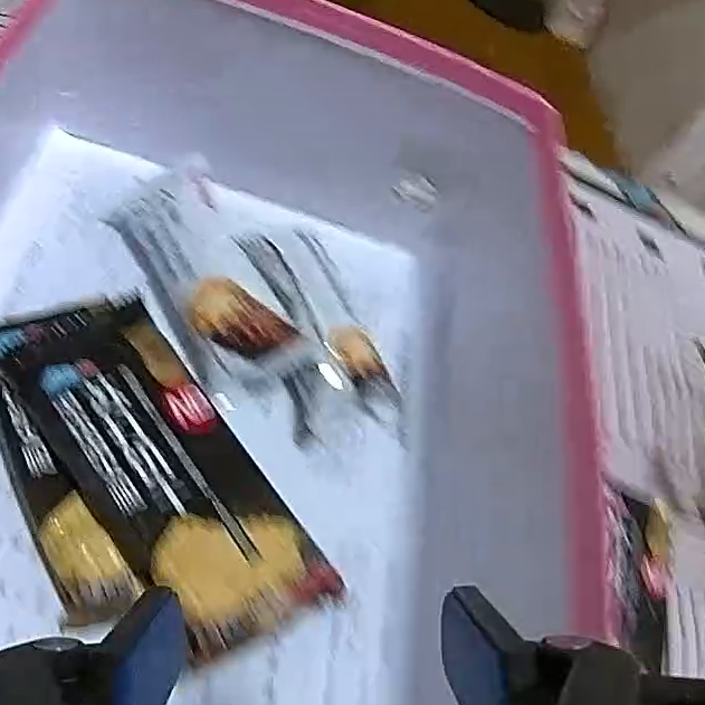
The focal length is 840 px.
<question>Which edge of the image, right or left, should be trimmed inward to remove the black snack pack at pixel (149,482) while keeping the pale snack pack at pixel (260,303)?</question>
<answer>left</answer>
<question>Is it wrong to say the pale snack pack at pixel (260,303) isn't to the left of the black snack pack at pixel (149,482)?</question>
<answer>no</answer>
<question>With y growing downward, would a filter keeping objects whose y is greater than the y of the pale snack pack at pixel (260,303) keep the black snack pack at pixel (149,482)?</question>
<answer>yes</answer>
